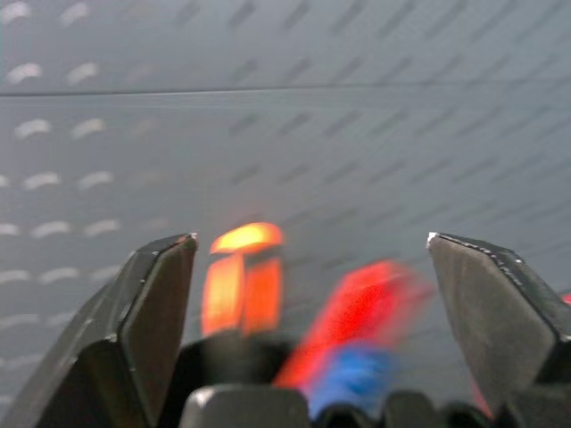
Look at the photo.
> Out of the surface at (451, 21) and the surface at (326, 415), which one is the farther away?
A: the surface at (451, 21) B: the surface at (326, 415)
A
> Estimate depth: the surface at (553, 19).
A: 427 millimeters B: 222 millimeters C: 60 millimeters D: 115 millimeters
B
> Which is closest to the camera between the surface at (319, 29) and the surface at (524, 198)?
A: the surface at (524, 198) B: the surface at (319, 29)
B
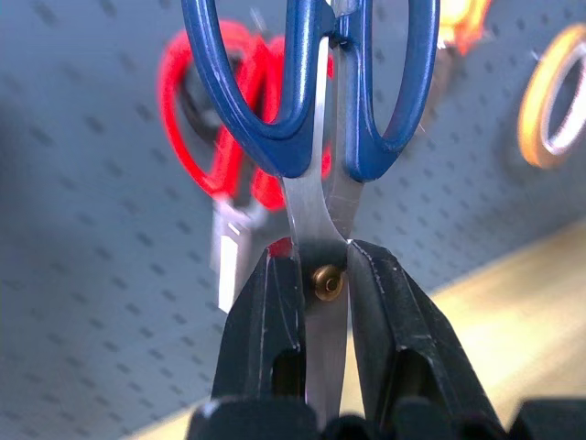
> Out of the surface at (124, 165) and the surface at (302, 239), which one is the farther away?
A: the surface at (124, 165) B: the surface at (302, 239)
A
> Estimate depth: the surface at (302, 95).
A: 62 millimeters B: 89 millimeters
B
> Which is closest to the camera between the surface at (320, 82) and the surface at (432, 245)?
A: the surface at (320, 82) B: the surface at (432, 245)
A
